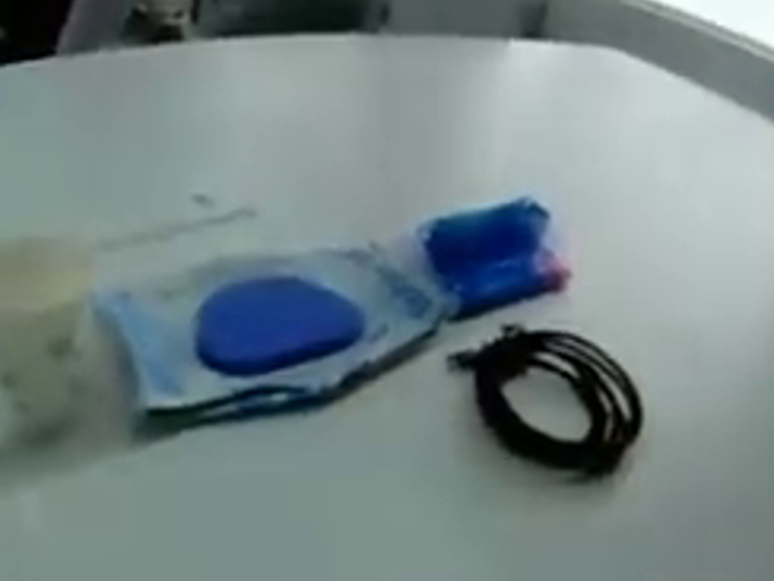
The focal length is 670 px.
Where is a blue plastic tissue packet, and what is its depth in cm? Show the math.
Position in the image: (229, 334)
Endpoints: (128, 351), (449, 308)
Apparent span = sqrt((449 - 128)**2 + (351 - 308)**2) = 324 px
Real span ~ 21.4 cm
Depth = focal length * real span / apparent span = 670 * 21.4 / 324 = 44.3 cm
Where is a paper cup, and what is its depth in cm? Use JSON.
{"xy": [26, 287], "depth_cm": 31.8}
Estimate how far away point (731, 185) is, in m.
0.839
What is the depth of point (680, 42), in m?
2.190
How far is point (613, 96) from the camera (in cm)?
113.4
